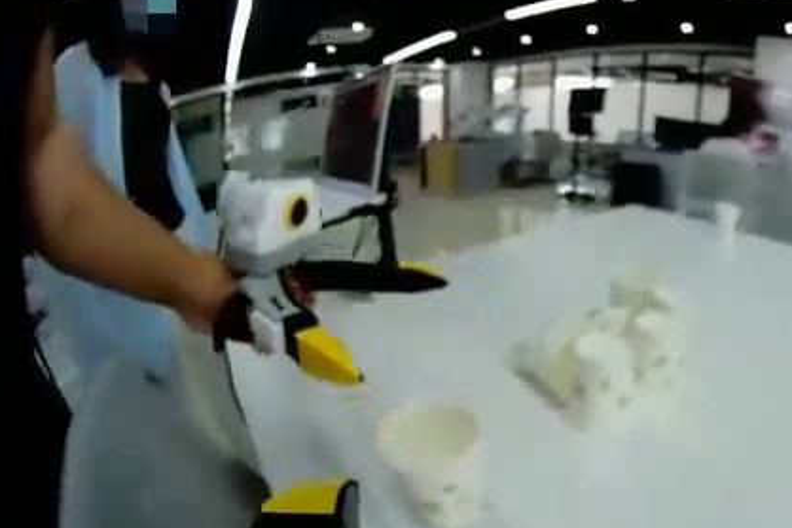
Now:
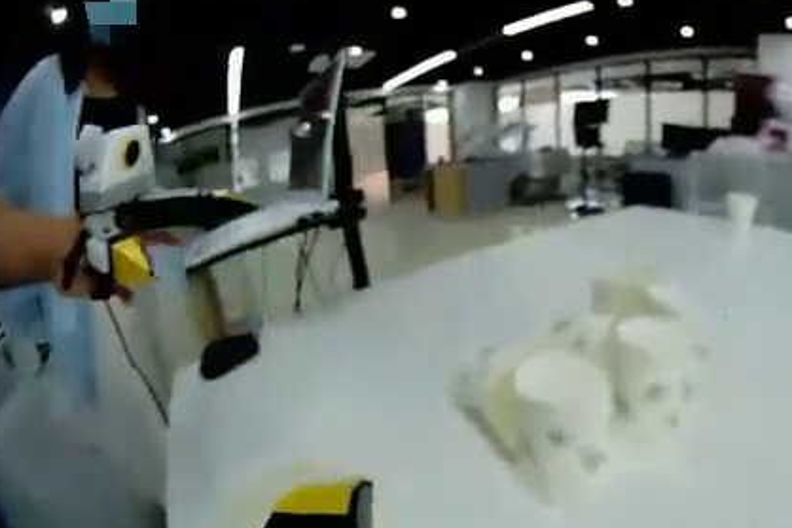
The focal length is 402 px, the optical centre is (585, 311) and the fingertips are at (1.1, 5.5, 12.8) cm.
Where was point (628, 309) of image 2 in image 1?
[640, 306]
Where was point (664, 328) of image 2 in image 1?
[666, 319]
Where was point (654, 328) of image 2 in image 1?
[660, 319]
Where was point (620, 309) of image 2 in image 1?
[634, 305]
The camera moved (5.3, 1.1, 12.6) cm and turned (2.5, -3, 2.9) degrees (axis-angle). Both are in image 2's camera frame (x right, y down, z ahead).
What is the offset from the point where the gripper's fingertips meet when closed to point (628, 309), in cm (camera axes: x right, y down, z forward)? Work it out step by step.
Same point in image 1: (640, 306)
Lens distortion: small
With the camera's turn undone = (640, 306) rotated by (-2.5, 3, -2.9) degrees = (662, 320)
Shift in x = 662 - 628 = 34 px
Pixels from centre = 662 - 585 = 77 px
Depth = (focal length * move right - pixels from centre * move ahead) / shift = (402 * 5.3 - 77 * 12.6) / 34 = (2130.6 - 970.2) / 34 = 1160.4 / 34 = 34.1 cm
Right of the camera = (x - centre x) * depth / focal length = (628 - 585) * 34.1 / 402 = 3.6 cm
Down from the camera = (y - centre y) * depth / focal length = (309 - 311) * 34.1 / 402 = -0.2 cm
Offset = (right, down, depth) - fingertips = (3.6, -0.2, 34.1) - (1.1, 5.5, 12.8) = (2.5, -5.7, 21.3) cm
If I closed now, would that point be between the fingertips? no
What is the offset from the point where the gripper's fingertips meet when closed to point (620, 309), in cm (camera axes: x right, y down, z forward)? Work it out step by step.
Same point in image 1: (634, 305)
Lens distortion: small
With the camera's turn undone = (634, 305) rotated by (-2.5, 3, -2.9) degrees = (656, 320)
Shift in x = 656 - 620 = 36 px
Pixels from centre = 656 - 585 = 71 px
Depth = (focal length * move right - pixels from centre * move ahead) / shift = (402 * 5.3 - 71 * 12.6) / 36 = (2130.6 - 894.6) / 36 = 1236 / 36 = 34.3 cm
Right of the camera = (x - centre x) * depth / focal length = (620 - 585) * 34.3 / 402 = 3.0 cm
Down from the camera = (y - centre y) * depth / focal length = (309 - 311) * 34.3 / 402 = -0.2 cm
Offset = (right, down, depth) - fingertips = (3.0, -0.2, 34.3) - (1.1, 5.5, 12.8) = (1.9, -5.7, 21.5) cm
If I closed now, would that point be between the fingertips? no
